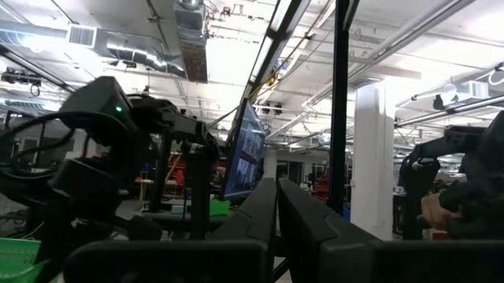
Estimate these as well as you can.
Q1. Which way should you move, and how far in each direction, so you point directly at the green basket at (12, 250)?
A1. 0.308 m to the left / 0.175 m down

Q2. How far ahead of the fingertips is the green basket at (12, 250), measured along the gripper's pointing direction?
A2. 0.151 m

